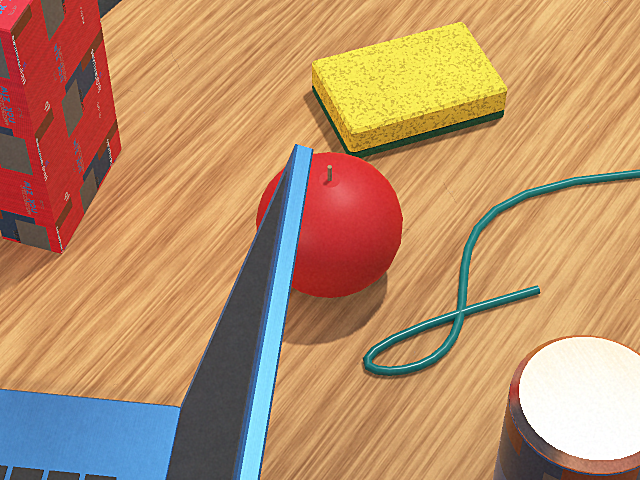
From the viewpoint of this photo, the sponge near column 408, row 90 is 87.0 cm away.
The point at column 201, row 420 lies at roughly 62.1 cm from the camera.
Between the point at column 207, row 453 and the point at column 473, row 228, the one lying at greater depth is the point at column 473, row 228.
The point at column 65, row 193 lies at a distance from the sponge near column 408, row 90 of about 22.3 cm.
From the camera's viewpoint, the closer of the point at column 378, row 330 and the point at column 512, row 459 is the point at column 512, row 459.
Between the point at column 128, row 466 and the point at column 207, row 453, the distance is 16.0 cm.
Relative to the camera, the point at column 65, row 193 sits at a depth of 80.3 cm.
